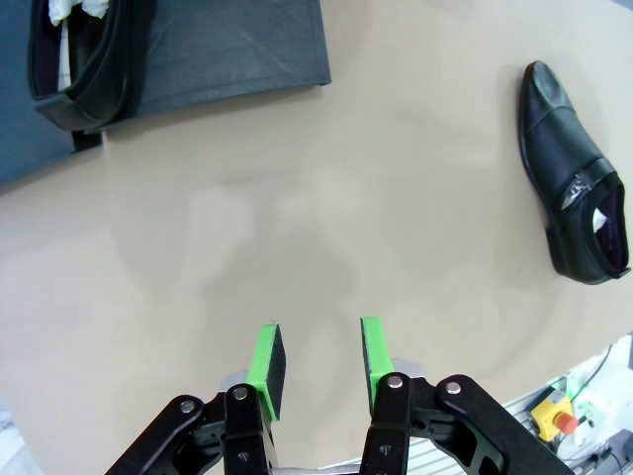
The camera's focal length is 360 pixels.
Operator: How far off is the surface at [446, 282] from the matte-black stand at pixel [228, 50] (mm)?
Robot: 311 millimetres
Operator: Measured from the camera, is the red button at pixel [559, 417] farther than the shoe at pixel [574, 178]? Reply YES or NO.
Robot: YES
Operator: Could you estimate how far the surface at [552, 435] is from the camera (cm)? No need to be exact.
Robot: 51 centimetres
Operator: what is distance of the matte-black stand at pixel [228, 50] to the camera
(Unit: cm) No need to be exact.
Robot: 25 centimetres
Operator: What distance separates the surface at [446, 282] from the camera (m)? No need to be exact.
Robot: 0.37 metres
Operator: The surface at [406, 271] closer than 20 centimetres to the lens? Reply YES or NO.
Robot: NO
